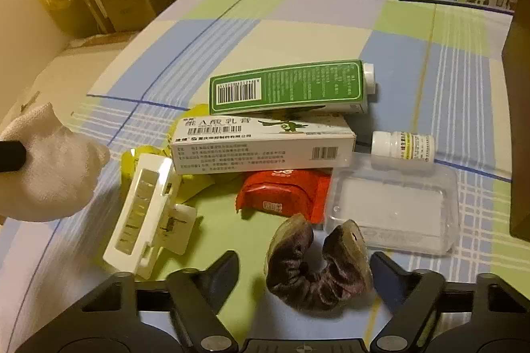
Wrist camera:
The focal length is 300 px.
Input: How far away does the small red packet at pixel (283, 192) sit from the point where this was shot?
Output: about 201 mm
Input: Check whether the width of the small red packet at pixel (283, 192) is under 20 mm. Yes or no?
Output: no
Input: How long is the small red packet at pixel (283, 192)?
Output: about 58 mm
